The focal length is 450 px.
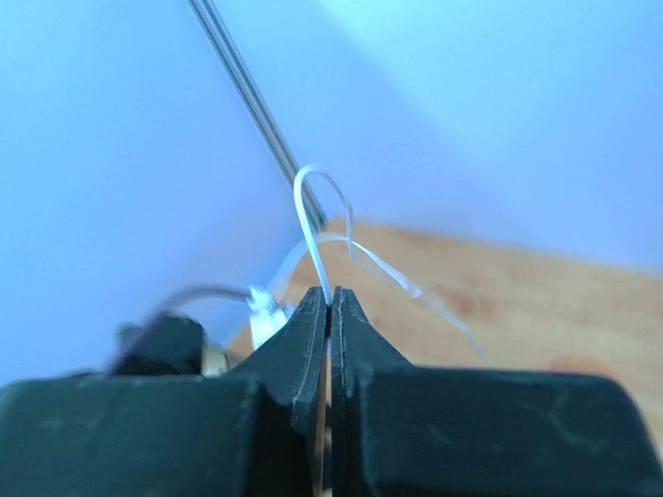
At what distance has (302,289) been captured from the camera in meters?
0.969

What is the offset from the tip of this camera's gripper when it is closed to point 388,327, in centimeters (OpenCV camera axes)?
(10.4, 12.6, 65.5)

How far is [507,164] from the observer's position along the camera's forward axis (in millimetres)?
704

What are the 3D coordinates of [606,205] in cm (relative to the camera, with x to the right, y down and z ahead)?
(40.6, -6.4, 65.7)

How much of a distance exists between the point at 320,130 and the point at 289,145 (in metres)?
0.127

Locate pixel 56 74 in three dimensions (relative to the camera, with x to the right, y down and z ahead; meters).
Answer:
(-0.428, -0.271, 0.683)

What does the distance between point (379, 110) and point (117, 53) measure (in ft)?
1.495

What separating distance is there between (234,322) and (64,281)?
35.7 centimetres

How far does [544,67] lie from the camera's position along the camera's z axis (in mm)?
561

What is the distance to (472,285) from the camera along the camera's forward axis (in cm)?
80.0

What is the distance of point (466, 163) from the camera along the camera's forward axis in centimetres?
75.1

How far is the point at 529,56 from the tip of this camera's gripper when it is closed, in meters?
0.550

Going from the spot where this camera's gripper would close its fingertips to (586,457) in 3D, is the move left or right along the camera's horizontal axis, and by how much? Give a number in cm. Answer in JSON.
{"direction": "right", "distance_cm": 1.9}

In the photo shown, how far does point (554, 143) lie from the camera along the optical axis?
63.0 cm

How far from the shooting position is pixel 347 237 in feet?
3.282

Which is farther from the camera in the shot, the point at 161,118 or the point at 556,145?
the point at 161,118

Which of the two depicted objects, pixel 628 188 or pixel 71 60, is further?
pixel 71 60

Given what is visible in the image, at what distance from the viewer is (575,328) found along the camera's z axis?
0.667m

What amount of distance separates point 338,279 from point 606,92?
576 mm

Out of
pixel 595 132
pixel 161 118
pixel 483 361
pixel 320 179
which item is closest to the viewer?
pixel 595 132

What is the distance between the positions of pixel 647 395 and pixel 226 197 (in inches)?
31.24

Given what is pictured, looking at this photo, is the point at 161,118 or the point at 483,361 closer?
the point at 483,361

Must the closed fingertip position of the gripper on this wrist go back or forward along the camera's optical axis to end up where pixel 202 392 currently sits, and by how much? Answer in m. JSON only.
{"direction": "back", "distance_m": 0.116}

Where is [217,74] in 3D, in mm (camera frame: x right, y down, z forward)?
(-228, -348, 884)

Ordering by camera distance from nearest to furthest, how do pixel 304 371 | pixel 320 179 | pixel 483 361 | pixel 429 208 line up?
pixel 304 371, pixel 483 361, pixel 429 208, pixel 320 179

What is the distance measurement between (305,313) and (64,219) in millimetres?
753

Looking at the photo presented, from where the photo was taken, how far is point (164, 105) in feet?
2.671
